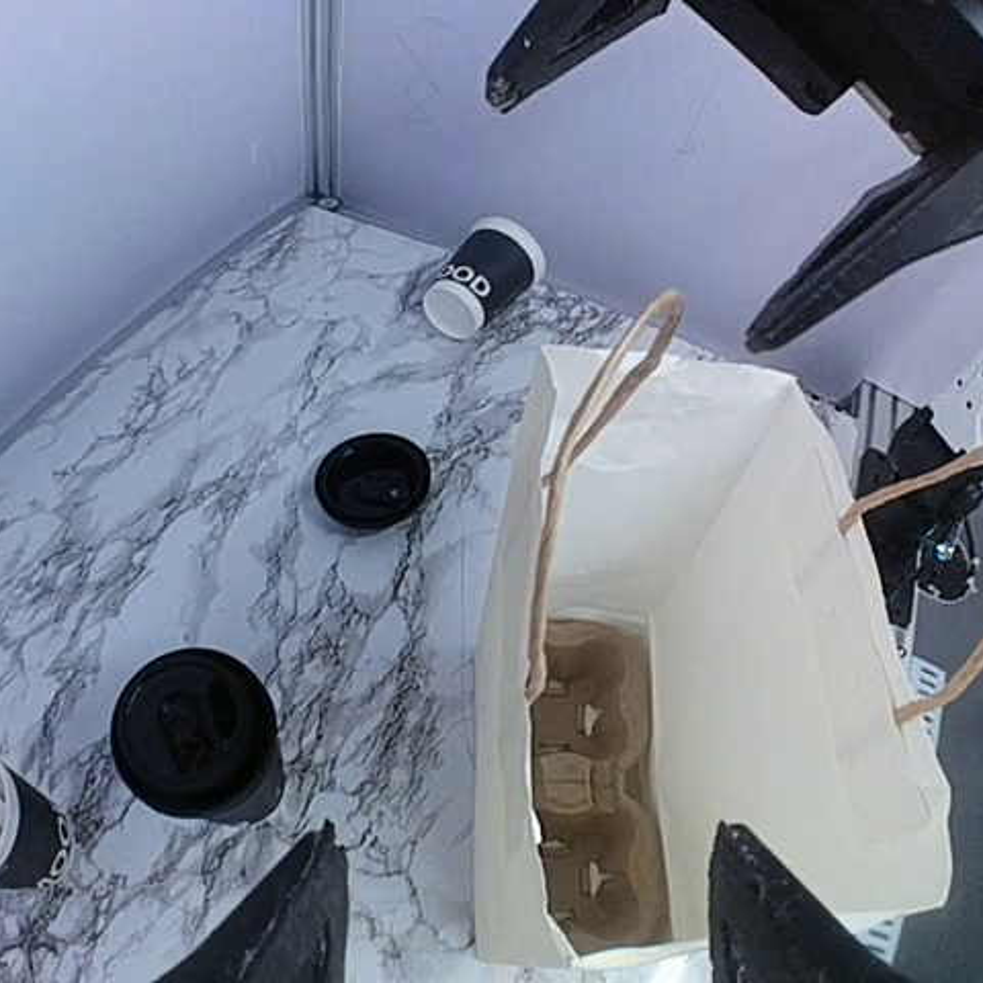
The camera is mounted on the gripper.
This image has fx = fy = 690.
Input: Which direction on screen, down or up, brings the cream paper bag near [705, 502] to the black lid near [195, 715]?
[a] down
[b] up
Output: [a] down
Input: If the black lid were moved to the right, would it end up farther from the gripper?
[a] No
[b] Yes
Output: [a] No
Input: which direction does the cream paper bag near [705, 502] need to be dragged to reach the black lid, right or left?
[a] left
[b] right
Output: [a] left
